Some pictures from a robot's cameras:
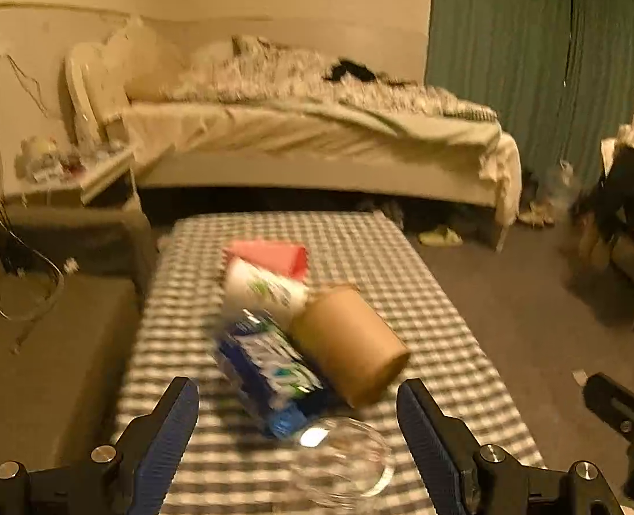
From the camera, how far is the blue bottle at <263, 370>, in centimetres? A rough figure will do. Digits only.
26

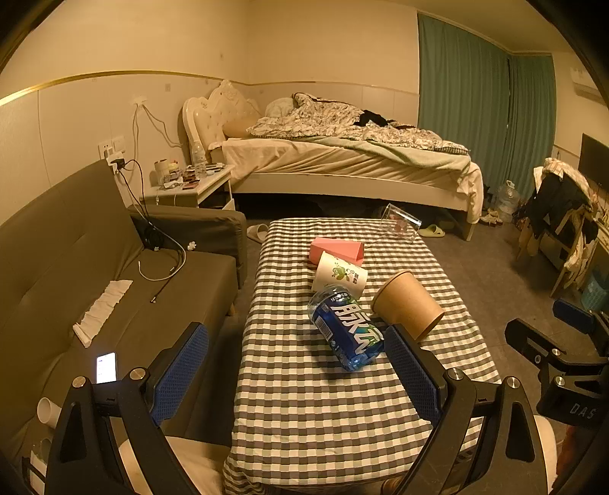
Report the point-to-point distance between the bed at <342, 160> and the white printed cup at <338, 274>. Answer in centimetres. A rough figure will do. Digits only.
120

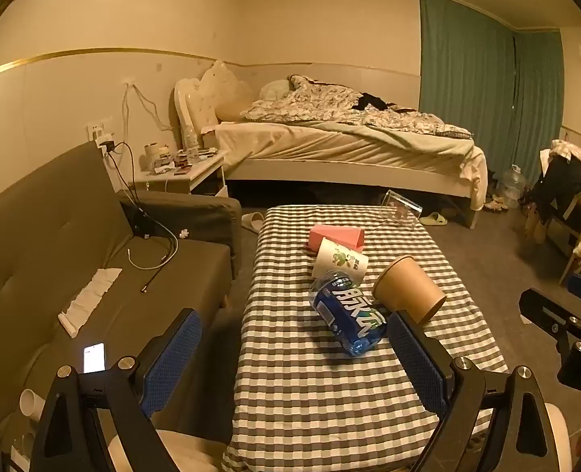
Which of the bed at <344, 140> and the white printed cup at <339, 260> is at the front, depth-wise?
white printed cup

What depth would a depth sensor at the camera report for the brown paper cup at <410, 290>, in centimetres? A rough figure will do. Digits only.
30

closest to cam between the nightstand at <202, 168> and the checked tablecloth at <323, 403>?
checked tablecloth

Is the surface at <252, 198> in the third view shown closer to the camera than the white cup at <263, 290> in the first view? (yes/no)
No.

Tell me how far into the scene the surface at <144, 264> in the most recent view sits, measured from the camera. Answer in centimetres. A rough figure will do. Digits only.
76

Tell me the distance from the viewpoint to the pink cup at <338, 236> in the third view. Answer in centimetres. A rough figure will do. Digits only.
44

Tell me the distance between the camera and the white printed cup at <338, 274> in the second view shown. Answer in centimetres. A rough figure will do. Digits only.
36

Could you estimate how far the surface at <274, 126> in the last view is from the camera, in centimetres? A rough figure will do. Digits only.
145

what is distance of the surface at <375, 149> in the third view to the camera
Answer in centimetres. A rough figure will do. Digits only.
139

